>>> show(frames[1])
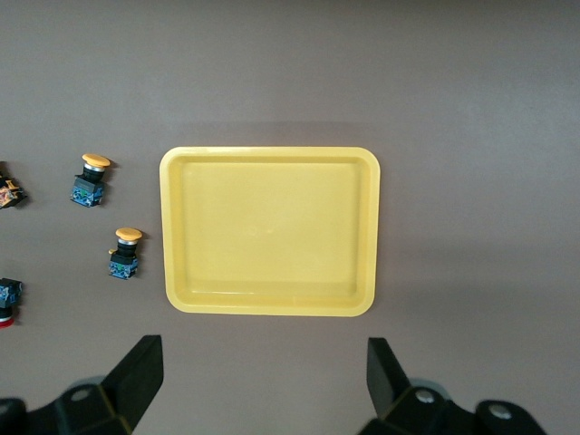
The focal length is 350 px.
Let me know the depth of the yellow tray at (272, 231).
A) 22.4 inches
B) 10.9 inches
A
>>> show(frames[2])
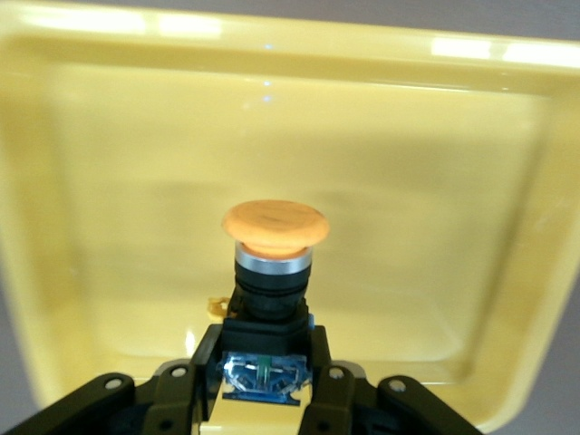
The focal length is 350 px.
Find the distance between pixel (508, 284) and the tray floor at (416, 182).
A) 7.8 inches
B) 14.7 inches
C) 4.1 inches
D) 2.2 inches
C
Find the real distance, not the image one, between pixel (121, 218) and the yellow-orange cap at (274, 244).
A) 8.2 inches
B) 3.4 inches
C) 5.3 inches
C
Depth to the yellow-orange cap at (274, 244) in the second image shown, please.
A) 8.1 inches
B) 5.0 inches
B
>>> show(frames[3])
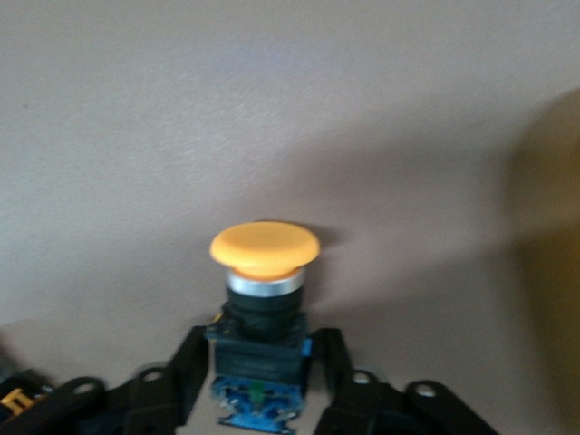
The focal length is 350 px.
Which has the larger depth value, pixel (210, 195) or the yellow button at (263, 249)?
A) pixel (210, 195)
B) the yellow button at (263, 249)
A
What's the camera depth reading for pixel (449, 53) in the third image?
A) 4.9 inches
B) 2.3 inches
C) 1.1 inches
A
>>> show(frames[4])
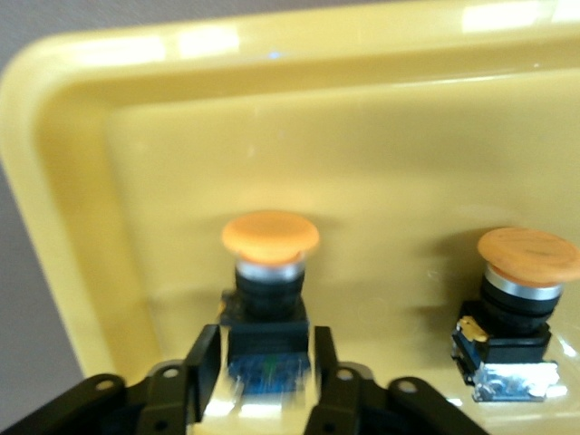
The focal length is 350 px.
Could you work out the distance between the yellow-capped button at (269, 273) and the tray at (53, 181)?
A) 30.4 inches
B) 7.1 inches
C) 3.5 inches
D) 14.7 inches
C
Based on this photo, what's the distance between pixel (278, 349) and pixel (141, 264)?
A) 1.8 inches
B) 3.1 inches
B
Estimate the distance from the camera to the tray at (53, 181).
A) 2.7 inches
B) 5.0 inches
B
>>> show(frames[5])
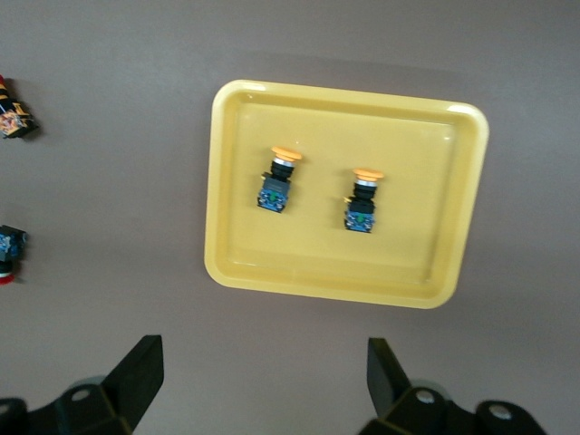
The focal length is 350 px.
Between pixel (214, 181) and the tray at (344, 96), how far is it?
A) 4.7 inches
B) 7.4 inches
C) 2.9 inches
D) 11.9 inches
B
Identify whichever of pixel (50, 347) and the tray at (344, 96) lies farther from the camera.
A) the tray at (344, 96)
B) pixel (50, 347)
B
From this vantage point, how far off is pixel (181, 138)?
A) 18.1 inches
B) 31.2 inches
A
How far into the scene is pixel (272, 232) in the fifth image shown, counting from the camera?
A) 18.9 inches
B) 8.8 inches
A
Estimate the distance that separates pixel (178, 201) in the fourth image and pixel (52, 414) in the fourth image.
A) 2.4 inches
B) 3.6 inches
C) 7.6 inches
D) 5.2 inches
B
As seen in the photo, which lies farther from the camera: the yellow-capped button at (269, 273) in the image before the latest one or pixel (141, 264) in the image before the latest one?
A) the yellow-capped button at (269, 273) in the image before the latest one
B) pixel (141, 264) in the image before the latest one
B
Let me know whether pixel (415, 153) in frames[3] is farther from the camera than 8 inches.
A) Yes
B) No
B
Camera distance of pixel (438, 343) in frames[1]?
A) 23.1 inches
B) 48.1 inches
A
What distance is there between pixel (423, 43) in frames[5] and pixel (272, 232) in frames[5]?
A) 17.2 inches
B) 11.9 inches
B
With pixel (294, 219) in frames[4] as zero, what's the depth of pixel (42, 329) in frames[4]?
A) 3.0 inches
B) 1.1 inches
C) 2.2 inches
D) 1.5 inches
B
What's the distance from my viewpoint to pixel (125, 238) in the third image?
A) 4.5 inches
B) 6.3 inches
B
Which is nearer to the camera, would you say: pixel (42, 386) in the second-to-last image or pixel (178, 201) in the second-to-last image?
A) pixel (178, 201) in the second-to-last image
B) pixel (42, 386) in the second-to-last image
A
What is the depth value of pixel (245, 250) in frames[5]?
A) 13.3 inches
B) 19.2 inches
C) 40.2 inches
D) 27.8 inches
B
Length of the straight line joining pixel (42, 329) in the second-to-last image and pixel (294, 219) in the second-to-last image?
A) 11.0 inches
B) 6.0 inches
B
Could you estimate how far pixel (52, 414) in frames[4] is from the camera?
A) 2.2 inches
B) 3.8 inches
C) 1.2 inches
B
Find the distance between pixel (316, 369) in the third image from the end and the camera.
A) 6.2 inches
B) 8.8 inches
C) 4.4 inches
A
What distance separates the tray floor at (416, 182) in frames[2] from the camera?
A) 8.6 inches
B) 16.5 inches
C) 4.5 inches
A
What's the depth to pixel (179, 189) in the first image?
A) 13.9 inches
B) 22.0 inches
B
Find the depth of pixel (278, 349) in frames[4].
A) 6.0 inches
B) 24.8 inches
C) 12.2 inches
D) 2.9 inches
A
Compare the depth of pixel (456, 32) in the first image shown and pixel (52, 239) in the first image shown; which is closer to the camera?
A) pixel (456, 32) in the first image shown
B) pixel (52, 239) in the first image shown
A
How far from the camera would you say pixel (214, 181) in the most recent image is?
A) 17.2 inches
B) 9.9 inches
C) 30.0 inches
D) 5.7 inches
A
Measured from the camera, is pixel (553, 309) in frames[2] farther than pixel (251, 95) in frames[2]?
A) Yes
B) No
A
